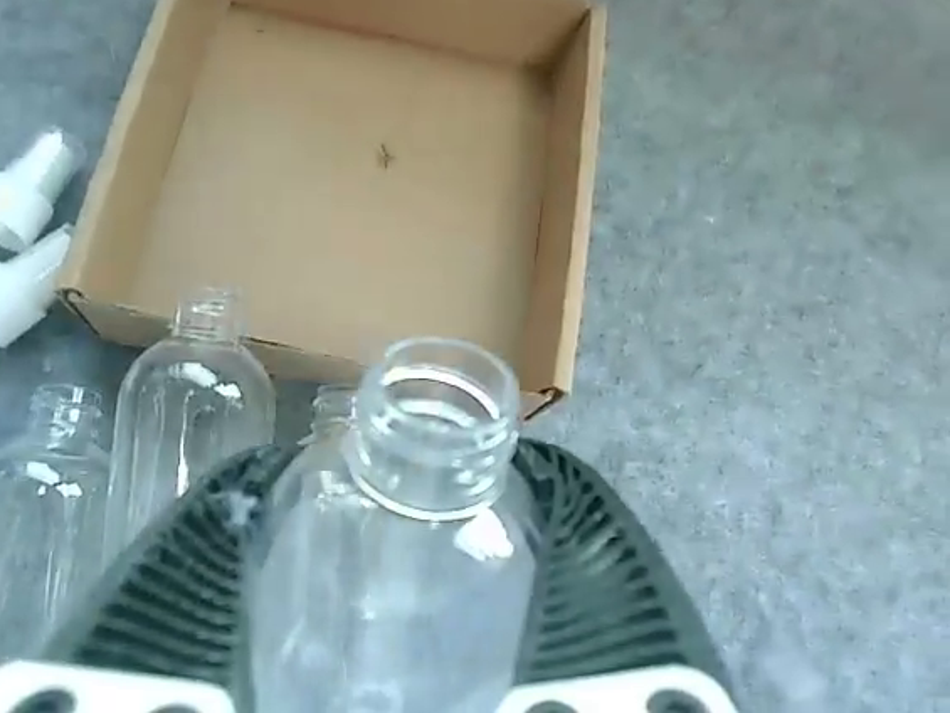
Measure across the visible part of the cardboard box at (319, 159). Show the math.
True span ≈ 15.4 cm
Edge pixels: (116, 113), (589, 221)
Span in the image = √((589 - 116)² + (221 - 113)²) = 485 px
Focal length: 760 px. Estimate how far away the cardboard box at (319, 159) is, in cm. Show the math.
Depth = focal length × true span / span in the image = 760 × 15.4 / 485 = 24.1 cm
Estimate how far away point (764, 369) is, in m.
0.285
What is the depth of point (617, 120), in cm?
31.6
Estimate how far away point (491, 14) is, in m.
0.292
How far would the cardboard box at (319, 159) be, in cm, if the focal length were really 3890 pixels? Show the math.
Depth = focal length × true span / span in the image = 3890 × 15.4 / 485 = 123.5 cm
